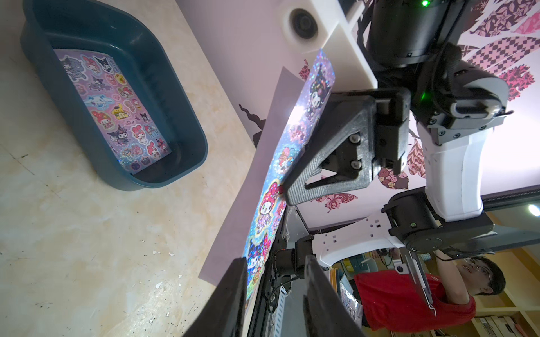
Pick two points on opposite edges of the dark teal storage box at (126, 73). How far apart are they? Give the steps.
Actual size: about 17.5 cm
Edges: (61, 113), (164, 51)
Size in the image = sqrt((164 - 61)^2 + (113 - 51)^2) = 120 px
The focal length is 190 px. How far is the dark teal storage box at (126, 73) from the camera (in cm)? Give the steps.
Depth = focal length * actual size / size in the image = 190 * 17.5 / 120 = 27.7 cm
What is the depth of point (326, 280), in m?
0.075
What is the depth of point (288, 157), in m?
0.117
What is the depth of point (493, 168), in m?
0.628
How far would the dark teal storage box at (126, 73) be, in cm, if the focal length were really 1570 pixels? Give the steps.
Depth = focal length * actual size / size in the image = 1570 * 17.5 / 120 = 229.0 cm
